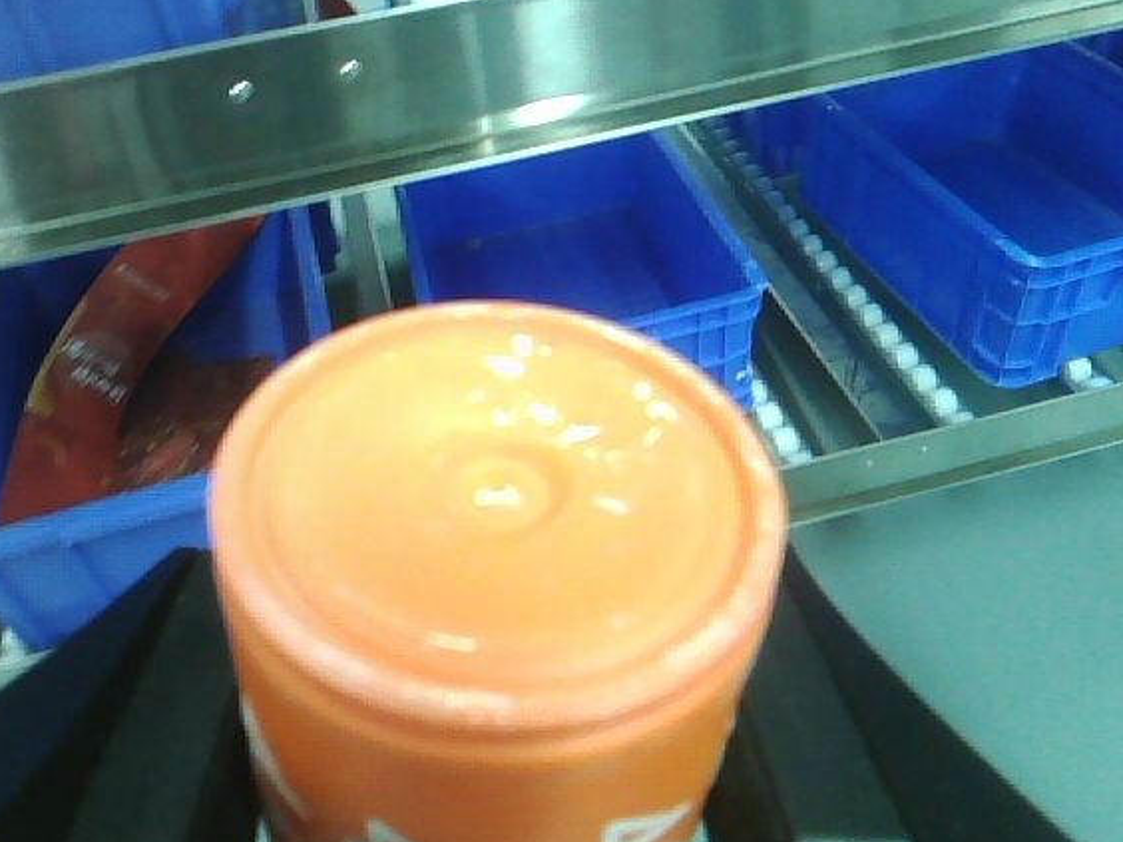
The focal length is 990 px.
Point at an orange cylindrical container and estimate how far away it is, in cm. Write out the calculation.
Location: (498, 494)
Endpoints: (216, 575), (779, 575)
Apparent span = 779 − 216 = 563 px
Actual span ≈ 4.7 cm
Distance from the camera = focal length × actual span / apparent span = 990 × 4.7 / 563 = 8.3 cm
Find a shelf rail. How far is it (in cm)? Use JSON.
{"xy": [450, 84], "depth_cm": 53.3}
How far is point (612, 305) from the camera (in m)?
1.318
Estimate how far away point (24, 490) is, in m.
1.069
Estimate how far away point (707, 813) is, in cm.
9.5
